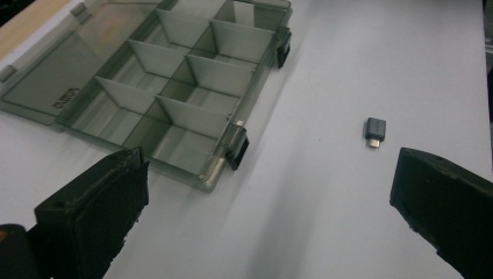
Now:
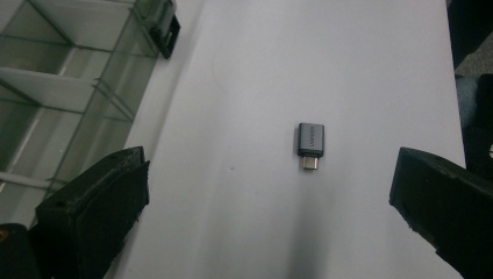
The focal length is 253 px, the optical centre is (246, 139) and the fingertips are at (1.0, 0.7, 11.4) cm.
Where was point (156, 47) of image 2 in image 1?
[277, 59]
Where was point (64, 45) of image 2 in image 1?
[214, 54]
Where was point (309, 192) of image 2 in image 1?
[371, 162]
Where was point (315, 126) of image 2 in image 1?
[380, 120]
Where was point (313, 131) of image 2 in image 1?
[378, 124]
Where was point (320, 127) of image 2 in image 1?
[383, 121]
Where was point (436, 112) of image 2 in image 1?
[469, 119]
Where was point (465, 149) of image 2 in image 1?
out of view
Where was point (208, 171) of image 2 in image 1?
[303, 139]
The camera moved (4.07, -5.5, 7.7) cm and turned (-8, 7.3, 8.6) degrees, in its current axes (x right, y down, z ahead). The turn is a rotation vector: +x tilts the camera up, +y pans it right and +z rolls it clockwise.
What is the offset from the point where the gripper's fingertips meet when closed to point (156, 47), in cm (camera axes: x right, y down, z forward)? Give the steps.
In image 1: (277, 59)
Lens distortion: small
With the camera's turn undone = (277, 59) rotated by (8, -7.3, -8.6) degrees = (230, 17)
Parallax in x = 230 - 156 = 74 px
Pixels from centre = 230 - 246 = -16 px
Depth = (focal length * move right - pixels from centre * move ahead) / parallax = (253 * 4.07 - (-16) * 7.7) / 74 = (1029.71 - (-123.2)) / 74 = 1152.91 / 74 = 15.6 cm
Right of the camera = (x - centre x) * depth / focal length = (156 - 246) * 15.6 / 253 = -5.5 cm
Down from the camera = (y - centre y) * depth / focal length = (47 - 139) * 15.6 / 253 = -5.7 cm
Offset = (right, down, depth) - fingertips = (-5.5, -5.7, 15.6) - (1.0, 0.7, 11.4) = (-6.5, -6.4, 4.2) cm
Between the fingers? no
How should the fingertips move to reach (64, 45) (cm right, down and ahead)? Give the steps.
In image 1: (214, 54)
Lens distortion: small
With the camera's turn undone = (214, 54) rotated by (8, -7.3, -8.6) degrees = (161, 18)
Parallax in x = 161 - 64 = 97 px
Pixels from centre = 161 - 246 = -85 px
Depth = (focal length * move right - pixels from centre * move ahead) / parallax = (253 * 4.07 - (-85) * 7.7) / 97 = (1029.71 - (-654.5)) / 97 = 1684.21 / 97 = 17.4 cm
Right of the camera ~ -12.7 cm
Down from the camera ~ -6.5 cm
Offset = (right, down, depth) - fingertips = (-12.7, -6.5, 17.4) - (1.0, 0.7, 11.4) = (-13.7, -7.2, 6.0) cm
Between the fingers? no
